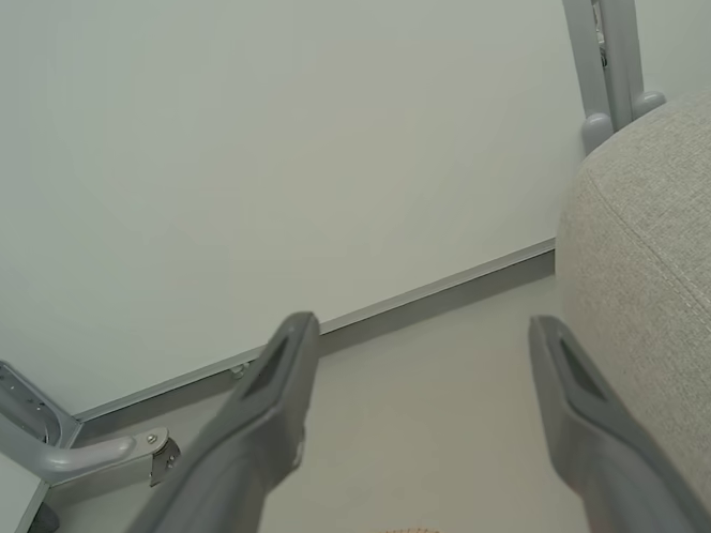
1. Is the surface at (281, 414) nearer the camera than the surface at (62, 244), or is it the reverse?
the surface at (281, 414)
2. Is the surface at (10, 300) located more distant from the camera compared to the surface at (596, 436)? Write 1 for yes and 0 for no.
1
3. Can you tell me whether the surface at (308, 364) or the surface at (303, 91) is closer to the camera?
the surface at (308, 364)
